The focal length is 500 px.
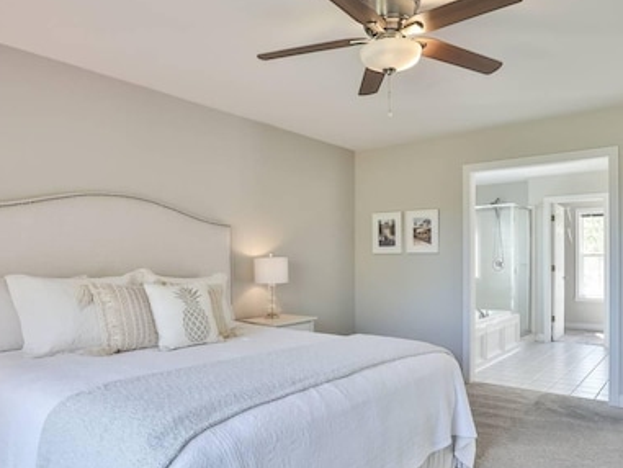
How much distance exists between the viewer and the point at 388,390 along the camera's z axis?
2091 millimetres

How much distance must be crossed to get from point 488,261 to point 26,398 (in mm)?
6318

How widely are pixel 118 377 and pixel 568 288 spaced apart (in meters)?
7.54

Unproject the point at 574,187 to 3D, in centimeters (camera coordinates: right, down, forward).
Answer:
(363, -63, 677)

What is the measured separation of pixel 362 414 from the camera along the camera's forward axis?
6.21ft

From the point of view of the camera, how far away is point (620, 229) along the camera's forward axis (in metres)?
3.82

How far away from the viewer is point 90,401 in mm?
1640

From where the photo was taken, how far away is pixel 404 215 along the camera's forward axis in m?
5.09

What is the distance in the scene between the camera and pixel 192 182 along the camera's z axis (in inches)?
153

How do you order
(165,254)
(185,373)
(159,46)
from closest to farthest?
(185,373) < (159,46) < (165,254)

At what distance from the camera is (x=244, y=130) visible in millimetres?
4314

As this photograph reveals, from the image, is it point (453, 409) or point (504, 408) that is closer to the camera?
point (453, 409)

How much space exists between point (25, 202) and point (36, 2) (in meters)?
1.08

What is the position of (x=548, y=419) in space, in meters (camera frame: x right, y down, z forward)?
(1.74, 1.36, 3.47)

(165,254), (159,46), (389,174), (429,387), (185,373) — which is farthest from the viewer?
(389,174)

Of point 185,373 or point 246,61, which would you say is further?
point 246,61

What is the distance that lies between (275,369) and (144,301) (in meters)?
1.08

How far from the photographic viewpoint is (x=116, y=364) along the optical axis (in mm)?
2228

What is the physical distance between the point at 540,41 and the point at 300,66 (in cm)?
137

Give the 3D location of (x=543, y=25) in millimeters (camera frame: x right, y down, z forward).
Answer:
(1181, -1048, 2562)

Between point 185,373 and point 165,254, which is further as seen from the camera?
point 165,254

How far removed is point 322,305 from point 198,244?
5.44 ft

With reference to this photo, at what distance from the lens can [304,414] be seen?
1673 mm
